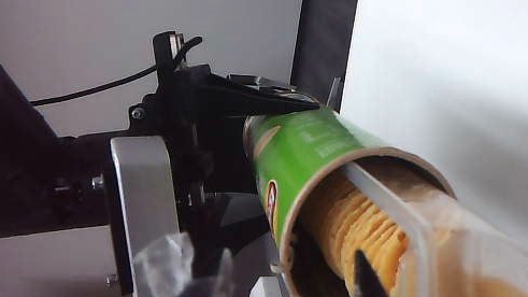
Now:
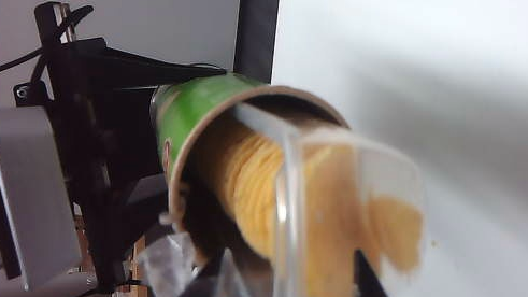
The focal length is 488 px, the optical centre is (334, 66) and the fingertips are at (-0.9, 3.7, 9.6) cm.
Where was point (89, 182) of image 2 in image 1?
[188, 200]
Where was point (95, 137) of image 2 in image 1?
[196, 160]
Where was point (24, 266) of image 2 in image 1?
[136, 284]
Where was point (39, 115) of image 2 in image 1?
[159, 147]
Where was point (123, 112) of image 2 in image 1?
[220, 135]
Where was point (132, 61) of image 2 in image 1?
[236, 91]
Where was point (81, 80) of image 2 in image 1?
[191, 107]
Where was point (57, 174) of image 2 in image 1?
[171, 202]
